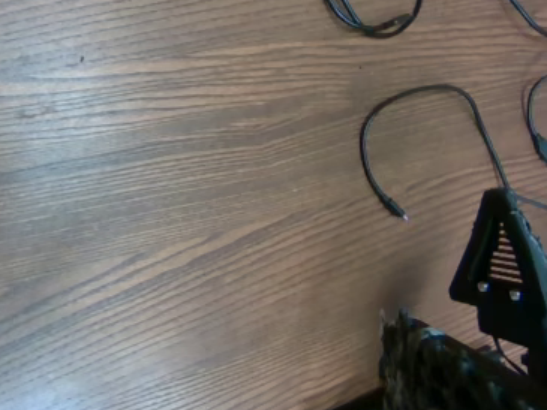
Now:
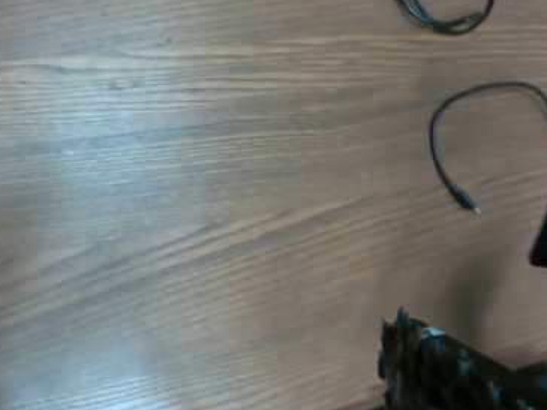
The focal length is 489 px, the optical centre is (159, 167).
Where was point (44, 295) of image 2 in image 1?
out of view
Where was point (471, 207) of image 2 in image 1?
[399, 214]
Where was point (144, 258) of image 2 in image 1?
[66, 296]
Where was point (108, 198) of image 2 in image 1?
[23, 237]
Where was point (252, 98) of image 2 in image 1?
[176, 117]
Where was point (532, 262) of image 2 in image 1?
[451, 296]
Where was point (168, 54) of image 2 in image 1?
[82, 75]
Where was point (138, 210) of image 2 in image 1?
[57, 247]
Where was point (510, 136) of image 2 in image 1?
[437, 139]
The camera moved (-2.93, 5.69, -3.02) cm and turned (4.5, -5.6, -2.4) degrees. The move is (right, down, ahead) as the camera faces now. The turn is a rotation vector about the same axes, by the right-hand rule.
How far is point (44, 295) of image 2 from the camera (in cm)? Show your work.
Match in image 1: out of view, so can't triangulate
Estimated depth ≈ 41.0 cm
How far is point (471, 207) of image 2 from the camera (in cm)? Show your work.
Match in image 1: (399, 214)
Lens distortion: small
Without the rotation = (399, 214) rotated by (-4.5, 5.6, 2.4) degrees = (462, 269)
Disparity in y = 269 − 207 = 62 px
Pixels from centre = 269 − 167 = 102 px
Depth = (focal length × move down − pixels from centre × move ahead) ÷ disparity = (489 × 5.69 − 102 × (-3.02)) ÷ 62 = (2782.41 − (-308.04)) ÷ 62 = 3090.45 ÷ 62 = 49.8 cm
